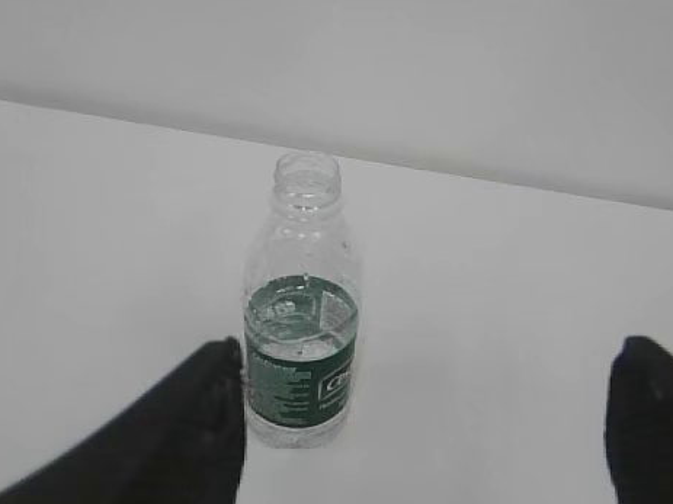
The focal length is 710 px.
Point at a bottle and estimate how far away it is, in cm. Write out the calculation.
Position in the image: (301, 297)
Endpoints: (243, 299), (359, 299)
Span in pixels = 359 − 243 = 116 px
True span ≈ 5.6 cm
Depth = focal length × true span ÷ span in pixels = 710 × 5.6 ÷ 116 = 34.3 cm
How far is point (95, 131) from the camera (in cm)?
59.4
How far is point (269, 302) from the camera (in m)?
0.336
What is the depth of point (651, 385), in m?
0.098
